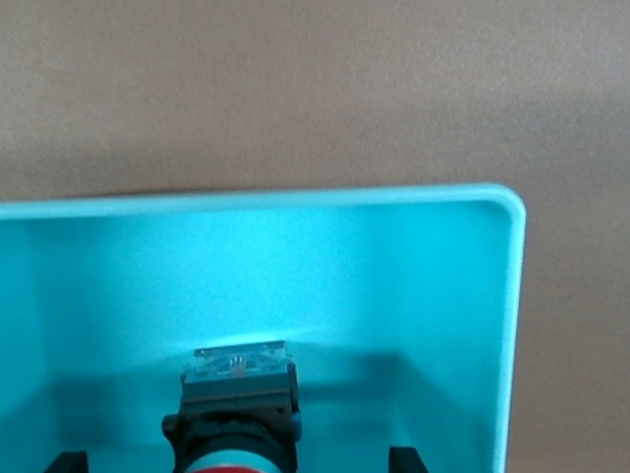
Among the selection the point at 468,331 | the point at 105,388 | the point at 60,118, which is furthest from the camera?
the point at 105,388

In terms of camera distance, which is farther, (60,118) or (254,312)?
(254,312)

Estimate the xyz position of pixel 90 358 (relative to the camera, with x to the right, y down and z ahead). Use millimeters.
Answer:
(-82, 44, 182)

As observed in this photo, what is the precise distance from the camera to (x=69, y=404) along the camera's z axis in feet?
0.607

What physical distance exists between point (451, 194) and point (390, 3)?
8.1 cm

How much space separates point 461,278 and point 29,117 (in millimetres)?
141

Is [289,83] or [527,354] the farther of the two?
[527,354]

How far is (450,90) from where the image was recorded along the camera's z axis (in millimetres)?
177

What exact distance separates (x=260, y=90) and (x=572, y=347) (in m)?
0.147

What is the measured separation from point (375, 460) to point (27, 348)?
12.9 cm

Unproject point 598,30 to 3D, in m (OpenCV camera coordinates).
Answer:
(0.090, -0.066, 0.178)

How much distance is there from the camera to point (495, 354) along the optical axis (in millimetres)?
123

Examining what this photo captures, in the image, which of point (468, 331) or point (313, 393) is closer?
point (468, 331)

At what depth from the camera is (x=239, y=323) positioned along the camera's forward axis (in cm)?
18.6

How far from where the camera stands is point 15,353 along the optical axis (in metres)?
0.165

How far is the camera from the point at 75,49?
16.2 centimetres

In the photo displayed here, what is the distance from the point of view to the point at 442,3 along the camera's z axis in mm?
171

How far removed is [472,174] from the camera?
0.183 metres

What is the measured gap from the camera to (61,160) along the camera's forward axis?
167mm

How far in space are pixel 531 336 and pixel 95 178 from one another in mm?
165

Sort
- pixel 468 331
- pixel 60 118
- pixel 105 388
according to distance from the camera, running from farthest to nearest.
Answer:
pixel 105 388
pixel 60 118
pixel 468 331

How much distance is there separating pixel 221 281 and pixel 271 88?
0.219ft

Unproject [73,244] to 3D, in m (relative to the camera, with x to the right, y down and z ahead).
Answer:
(-0.082, 0.003, 0.173)
